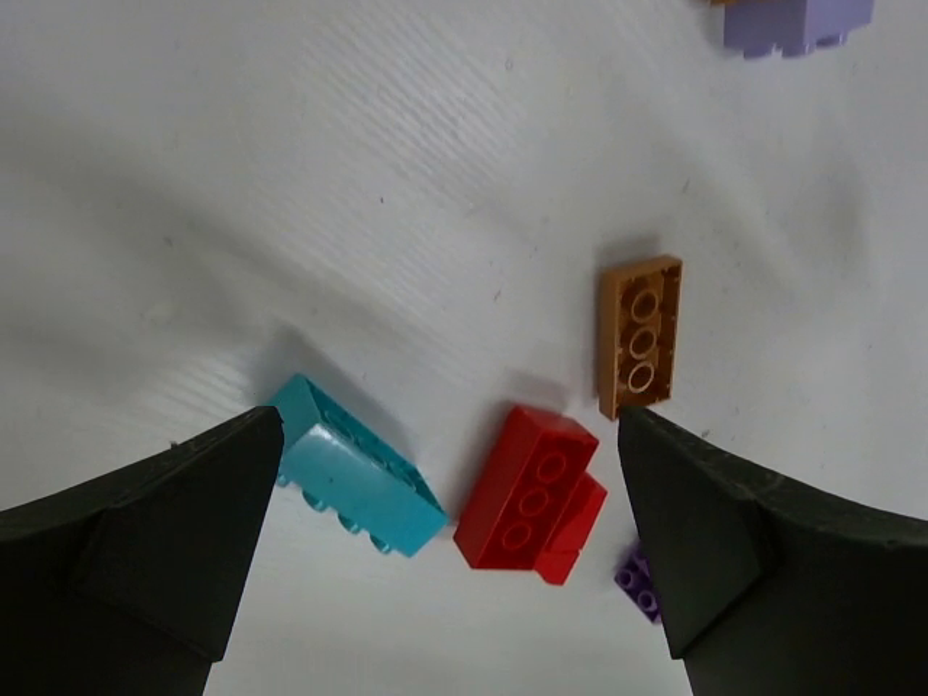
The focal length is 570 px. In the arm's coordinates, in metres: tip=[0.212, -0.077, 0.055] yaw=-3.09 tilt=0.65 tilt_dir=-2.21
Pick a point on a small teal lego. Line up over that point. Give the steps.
Small teal lego: at (345, 470)
Where the gripper would land: (385, 351)
Error right in the picture ≈ -0.023 m
Error up in the picture ≈ -0.022 m
Picture right, in the arm's axes = (cos(yaw), sin(yaw)) = (cos(-3.09), sin(-3.09)) = (-0.999, -0.052)
Picture up, in the arm's axes = (-sin(yaw), cos(yaw)) = (0.052, -0.999)
Move = error right * picture right + error up * picture up = -0.023 * (-0.999, -0.052) + (-0.022) * (0.052, -0.999) = (0.022, 0.023) m
Target = tip + move = (0.212, -0.077) + (0.022, 0.023) = (0.234, -0.054) m
Length of the move = sqrt(0.022^2 + 0.023^2) = 0.032 m
Lined up before the move (within 0.02 m)? 0.032 >= 0.02, so no
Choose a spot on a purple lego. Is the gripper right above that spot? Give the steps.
Purple lego: at (798, 28)
Where the gripper would land: (385, 351)
Error right in the picture ≈ 0.131 m
Error up in the picture ≈ 0.098 m
Picture right, in the arm's axes = (cos(yaw), sin(yaw)) = (cos(-3.09), sin(-3.09)) = (-0.999, -0.052)
Picture up, in the arm's axes = (-sin(yaw), cos(yaw)) = (0.052, -0.999)
Move = error right * picture right + error up * picture up = 0.131 * (-0.999, -0.052) + 0.098 * (0.052, -0.999) = (-0.126, -0.105) m
Target = tip + move = (0.212, -0.077) + (-0.126, -0.105) = (0.086, -0.182) m
Length of the move = sqrt((-0.126)^2 + (-0.105)^2) = 0.164 m
Lined up (within 0.02 m)? 0.164 >= 0.02, so no
